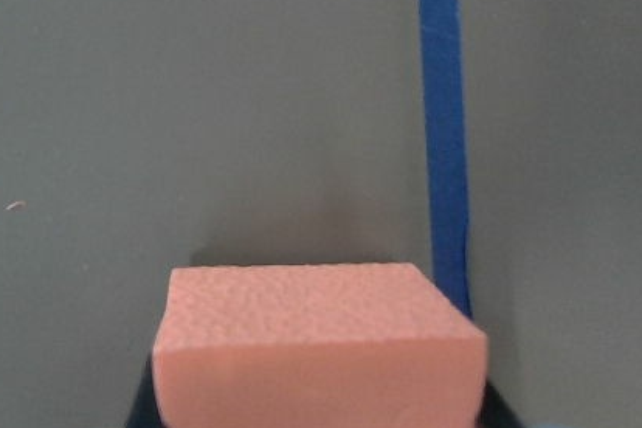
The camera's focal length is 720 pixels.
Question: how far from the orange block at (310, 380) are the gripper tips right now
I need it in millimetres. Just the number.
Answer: 44

